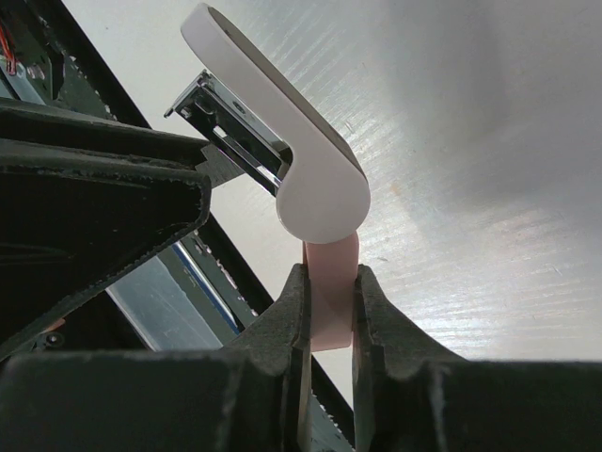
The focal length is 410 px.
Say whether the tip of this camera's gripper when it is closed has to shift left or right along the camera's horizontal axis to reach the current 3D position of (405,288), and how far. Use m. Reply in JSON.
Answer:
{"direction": "right", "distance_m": 0.037}

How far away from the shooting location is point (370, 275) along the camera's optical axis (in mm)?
126

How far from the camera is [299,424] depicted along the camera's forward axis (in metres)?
0.065

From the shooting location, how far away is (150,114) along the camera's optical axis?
0.279 metres

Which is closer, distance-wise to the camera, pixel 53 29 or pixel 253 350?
pixel 253 350

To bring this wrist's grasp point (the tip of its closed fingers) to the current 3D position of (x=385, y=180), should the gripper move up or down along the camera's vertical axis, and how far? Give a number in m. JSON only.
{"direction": "up", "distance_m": 0.036}

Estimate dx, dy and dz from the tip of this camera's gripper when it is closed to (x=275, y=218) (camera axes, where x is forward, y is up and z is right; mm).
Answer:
(88, 21, -27)

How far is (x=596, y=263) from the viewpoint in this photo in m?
0.117

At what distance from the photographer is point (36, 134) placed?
0.129 metres

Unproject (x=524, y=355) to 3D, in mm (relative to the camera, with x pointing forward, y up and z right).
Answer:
(158, -54, 92)

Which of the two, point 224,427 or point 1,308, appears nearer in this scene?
point 224,427

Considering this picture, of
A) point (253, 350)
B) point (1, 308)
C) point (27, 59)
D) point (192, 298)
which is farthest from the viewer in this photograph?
point (192, 298)

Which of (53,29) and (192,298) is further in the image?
(192,298)

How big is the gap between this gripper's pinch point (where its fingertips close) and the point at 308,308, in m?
0.044

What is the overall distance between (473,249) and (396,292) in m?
0.056

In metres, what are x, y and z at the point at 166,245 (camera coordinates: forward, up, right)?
(0.108, -0.005, -0.034)

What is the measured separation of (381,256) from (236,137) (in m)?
0.097

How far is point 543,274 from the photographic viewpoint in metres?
0.133

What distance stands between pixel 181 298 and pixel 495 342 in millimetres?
358

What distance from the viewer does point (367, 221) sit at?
0.182 meters

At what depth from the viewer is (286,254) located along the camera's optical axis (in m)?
0.253

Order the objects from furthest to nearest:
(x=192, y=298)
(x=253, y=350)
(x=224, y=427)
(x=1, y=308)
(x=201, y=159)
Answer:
(x=192, y=298), (x=201, y=159), (x=1, y=308), (x=253, y=350), (x=224, y=427)

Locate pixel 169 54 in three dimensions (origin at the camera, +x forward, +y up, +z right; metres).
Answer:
(0.224, 0.092, -0.070)

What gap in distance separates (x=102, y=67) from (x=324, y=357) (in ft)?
0.862

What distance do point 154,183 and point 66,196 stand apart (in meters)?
0.019

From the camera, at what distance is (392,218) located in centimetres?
17.0
